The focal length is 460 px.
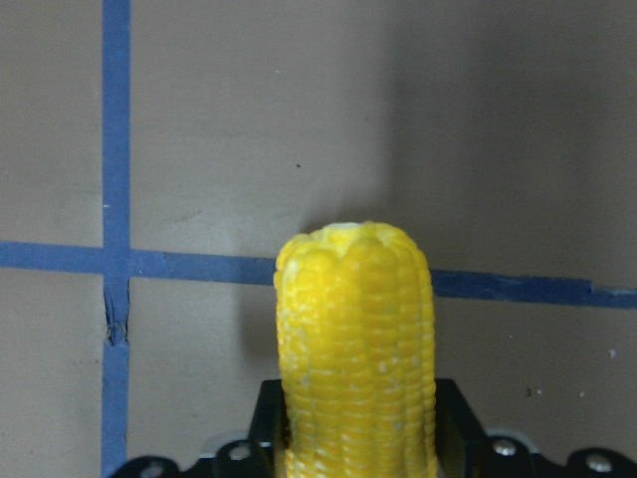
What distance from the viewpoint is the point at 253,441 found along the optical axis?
0.116 metres

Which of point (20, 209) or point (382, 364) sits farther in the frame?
point (20, 209)

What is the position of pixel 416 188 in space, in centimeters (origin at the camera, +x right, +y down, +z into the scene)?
(3.5, -1.8, 17.2)

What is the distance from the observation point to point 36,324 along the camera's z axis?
179mm

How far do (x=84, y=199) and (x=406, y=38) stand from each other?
133 millimetres

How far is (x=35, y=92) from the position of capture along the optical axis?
0.169m

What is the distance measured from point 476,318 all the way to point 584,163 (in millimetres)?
70

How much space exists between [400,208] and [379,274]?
0.052 meters

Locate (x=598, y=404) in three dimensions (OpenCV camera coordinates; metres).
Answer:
(0.109, 0.066, 0.181)

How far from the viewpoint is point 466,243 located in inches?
6.85

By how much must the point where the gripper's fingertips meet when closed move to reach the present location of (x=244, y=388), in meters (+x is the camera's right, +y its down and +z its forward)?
(-0.043, 0.001, 0.021)

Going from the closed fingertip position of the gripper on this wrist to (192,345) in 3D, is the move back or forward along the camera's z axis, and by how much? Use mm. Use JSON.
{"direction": "forward", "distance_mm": 19}

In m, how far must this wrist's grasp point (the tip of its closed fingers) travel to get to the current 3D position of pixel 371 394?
0.033

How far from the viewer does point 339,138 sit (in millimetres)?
170

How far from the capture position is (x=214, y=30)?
166 millimetres

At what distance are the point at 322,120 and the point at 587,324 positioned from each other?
0.128 metres

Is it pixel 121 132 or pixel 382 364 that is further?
pixel 121 132

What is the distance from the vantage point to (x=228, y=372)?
0.181 meters

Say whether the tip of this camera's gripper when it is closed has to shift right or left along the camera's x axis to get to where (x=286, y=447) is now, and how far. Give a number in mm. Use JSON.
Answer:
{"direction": "left", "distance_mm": 23}

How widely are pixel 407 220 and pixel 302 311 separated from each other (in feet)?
0.206

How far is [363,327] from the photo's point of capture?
0.129 m

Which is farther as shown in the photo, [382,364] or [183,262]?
[183,262]

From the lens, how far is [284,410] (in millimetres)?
143

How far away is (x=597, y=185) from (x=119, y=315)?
0.188m

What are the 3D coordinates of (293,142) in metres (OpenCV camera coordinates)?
(-0.011, -0.035, 0.171)
